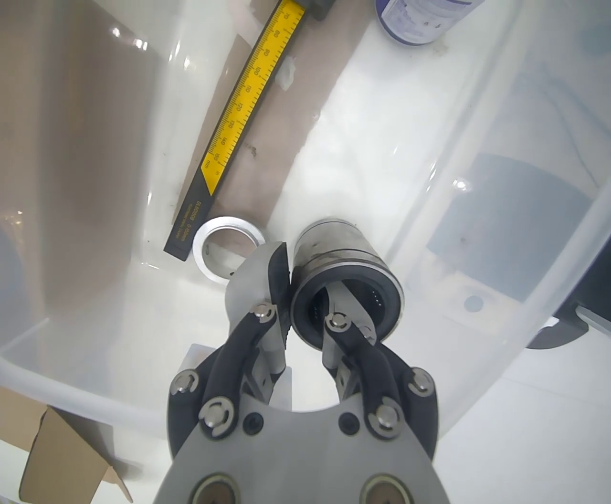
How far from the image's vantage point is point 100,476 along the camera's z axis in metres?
0.222

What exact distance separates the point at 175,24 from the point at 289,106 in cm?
7.5

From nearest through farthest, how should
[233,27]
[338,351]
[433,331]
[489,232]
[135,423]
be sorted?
[338,351] → [233,27] → [489,232] → [433,331] → [135,423]

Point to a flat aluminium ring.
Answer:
(202, 238)

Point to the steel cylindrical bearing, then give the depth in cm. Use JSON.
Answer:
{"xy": [344, 253], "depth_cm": 11.1}

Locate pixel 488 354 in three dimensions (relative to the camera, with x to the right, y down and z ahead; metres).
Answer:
(0.174, 0.086, 0.203)

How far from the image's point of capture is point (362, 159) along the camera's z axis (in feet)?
0.465

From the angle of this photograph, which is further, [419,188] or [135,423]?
[135,423]

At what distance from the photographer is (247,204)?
0.493 feet

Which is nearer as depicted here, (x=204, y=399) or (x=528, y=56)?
(x=204, y=399)

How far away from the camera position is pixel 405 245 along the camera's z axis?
0.163 m

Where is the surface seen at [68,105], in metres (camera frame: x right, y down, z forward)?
(-0.142, -0.096, 0.125)

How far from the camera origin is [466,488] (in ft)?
1.006

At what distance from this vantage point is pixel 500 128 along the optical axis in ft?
0.444

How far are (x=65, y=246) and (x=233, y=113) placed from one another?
15.6 cm

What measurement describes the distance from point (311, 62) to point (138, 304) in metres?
0.206

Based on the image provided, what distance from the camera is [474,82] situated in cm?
12.6

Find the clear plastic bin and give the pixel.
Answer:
[478, 142]

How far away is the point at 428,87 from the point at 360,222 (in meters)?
0.088

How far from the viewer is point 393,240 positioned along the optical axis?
16.1 centimetres
